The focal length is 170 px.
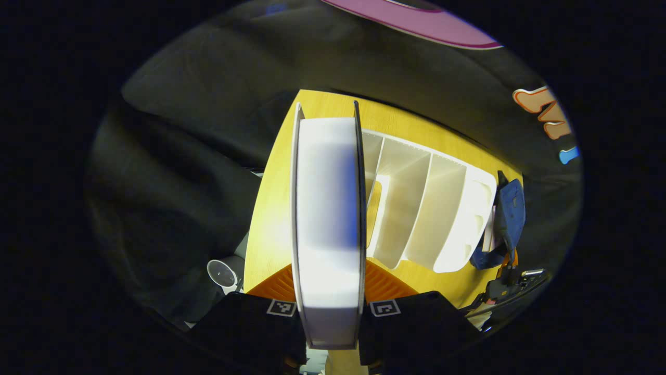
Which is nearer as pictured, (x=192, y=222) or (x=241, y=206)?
(x=192, y=222)

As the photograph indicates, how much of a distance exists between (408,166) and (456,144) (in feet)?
1.02

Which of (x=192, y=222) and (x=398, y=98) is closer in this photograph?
(x=398, y=98)

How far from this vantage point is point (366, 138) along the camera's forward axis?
0.23 m

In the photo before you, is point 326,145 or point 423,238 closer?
point 326,145

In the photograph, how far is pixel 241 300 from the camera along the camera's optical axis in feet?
0.20

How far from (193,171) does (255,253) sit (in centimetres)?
35.1

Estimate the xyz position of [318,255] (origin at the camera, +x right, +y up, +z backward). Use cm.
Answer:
(-0.9, -4.1, -8.7)

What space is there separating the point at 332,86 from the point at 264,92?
0.18m

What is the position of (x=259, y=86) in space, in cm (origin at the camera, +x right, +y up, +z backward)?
(-17.9, 28.8, -30.1)

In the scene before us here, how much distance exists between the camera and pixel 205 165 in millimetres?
422

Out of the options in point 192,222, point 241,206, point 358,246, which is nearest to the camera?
point 358,246

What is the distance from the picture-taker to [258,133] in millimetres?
498

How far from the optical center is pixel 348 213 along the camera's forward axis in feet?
0.30

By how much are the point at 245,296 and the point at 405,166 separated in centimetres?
34.6

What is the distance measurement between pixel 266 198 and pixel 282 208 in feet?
0.17

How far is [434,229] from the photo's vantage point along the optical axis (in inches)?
11.92

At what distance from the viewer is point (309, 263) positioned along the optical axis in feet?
0.28

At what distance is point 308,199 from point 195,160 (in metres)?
0.51

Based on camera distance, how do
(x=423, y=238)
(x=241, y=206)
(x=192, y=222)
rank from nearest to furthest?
1. (x=423, y=238)
2. (x=192, y=222)
3. (x=241, y=206)

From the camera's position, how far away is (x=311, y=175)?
0.10m

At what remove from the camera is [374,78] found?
282mm

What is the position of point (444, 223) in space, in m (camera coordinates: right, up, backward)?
(0.218, -0.073, -0.272)
